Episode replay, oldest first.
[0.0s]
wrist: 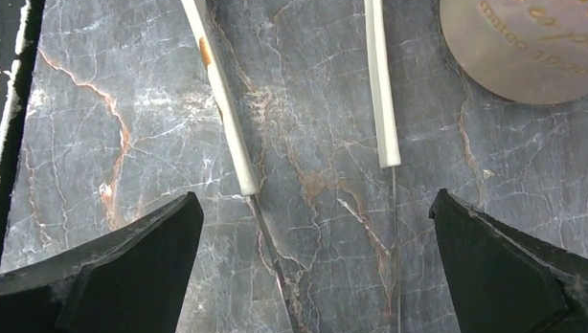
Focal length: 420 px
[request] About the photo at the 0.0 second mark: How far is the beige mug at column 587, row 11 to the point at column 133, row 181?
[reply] They're about 18.0 cm apart.
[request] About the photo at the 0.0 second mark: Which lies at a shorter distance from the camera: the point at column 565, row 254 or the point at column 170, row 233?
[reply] The point at column 565, row 254 is the nearer one.
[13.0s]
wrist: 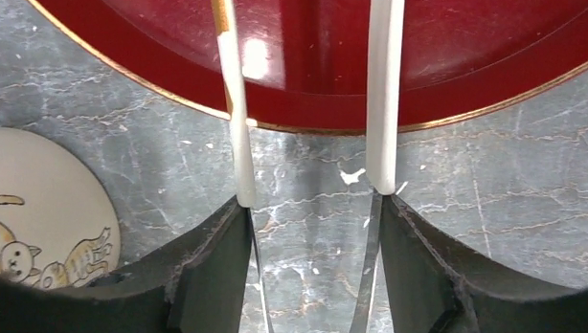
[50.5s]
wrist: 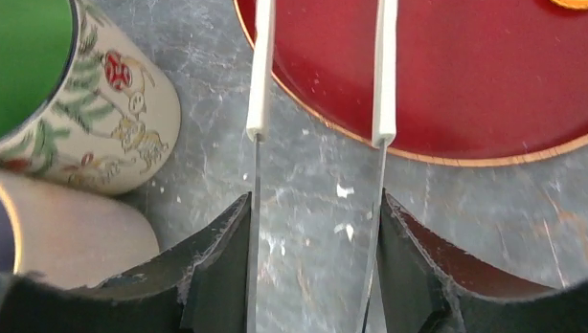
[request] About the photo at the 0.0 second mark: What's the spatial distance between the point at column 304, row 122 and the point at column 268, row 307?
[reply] About 8.2 cm.
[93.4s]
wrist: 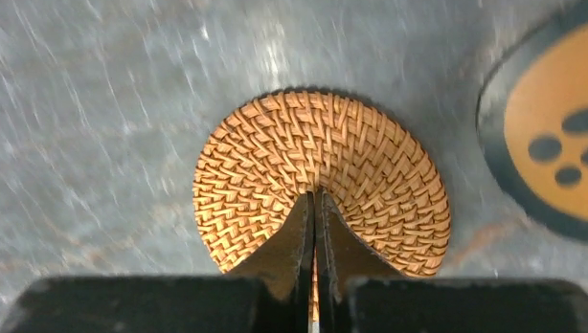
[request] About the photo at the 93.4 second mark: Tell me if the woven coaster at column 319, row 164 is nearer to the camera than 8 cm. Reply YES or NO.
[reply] NO
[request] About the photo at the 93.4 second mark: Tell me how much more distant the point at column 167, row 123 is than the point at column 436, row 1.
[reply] Roughly 4.7 cm.
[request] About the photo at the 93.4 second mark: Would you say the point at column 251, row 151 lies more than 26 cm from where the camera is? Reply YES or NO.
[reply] NO
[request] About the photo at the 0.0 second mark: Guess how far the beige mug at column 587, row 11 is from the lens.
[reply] About 10.3 cm.
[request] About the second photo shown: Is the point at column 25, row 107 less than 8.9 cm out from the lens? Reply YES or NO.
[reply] NO
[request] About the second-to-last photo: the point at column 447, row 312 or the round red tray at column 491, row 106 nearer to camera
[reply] The point at column 447, row 312 is closer to the camera.
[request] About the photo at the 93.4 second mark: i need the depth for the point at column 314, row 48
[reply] It's about 13.7 cm away.
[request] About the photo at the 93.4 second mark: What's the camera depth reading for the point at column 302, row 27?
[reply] 13.5 cm, roughly.
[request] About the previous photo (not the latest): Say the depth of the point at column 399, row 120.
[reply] Estimated at 26.1 cm.
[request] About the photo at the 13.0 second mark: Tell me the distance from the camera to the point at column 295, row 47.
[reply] 16.5 cm or so.
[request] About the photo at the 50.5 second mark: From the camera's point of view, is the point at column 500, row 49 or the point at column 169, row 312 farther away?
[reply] The point at column 500, row 49, it's more distant.
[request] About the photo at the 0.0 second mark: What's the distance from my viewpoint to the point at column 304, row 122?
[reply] The point at column 304, row 122 sits about 18.7 cm away.
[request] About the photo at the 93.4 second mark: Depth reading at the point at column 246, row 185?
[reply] Approximately 15.9 cm.
